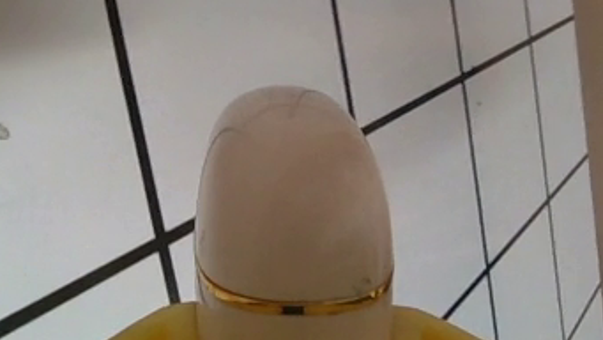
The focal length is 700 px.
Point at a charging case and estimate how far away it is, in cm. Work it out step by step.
Pixel: (292, 277)
Edges: (198, 291), (391, 291)
Apparent size = 391 - 198 = 193 px
True size ~ 2.0 cm
Distance from the camera = focal length * true size / apparent size = 700 * 2.0 / 193 = 7.3 cm
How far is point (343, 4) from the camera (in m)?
0.260
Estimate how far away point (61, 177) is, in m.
0.165
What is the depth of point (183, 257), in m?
0.194
